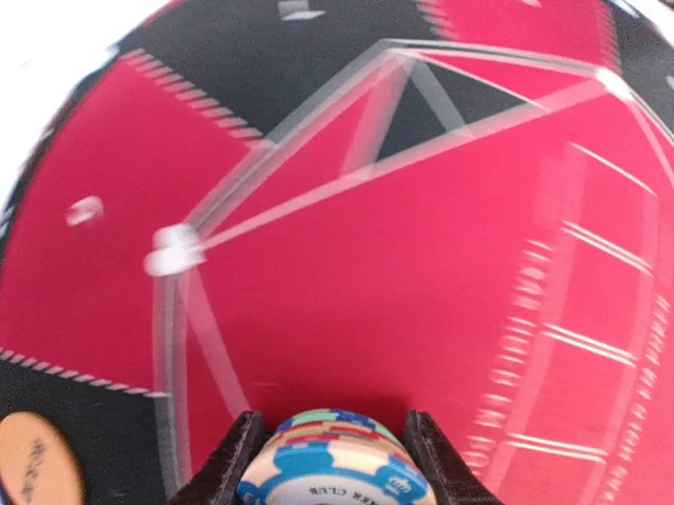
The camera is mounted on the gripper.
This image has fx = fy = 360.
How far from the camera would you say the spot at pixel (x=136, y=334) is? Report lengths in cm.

Approximately 10.1 centimeters

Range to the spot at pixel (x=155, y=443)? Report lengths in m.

Approximately 0.093 meters

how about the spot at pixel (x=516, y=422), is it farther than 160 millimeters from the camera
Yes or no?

No

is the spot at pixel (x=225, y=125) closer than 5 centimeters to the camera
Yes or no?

No

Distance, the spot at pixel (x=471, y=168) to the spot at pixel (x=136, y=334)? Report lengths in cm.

Approximately 12.2 centimeters

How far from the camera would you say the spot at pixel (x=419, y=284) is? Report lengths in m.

Approximately 0.104 meters

